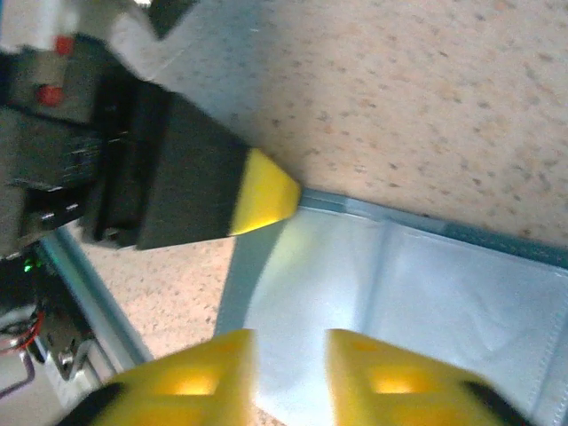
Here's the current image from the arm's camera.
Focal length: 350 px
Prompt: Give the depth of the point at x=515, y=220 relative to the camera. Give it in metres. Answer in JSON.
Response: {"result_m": 0.118}

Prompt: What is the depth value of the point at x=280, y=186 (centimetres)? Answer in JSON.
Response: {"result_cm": 14.7}

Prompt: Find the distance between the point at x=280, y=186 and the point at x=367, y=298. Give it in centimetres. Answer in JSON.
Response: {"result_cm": 6.1}

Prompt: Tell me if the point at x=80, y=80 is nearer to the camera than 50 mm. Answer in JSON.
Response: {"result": false}

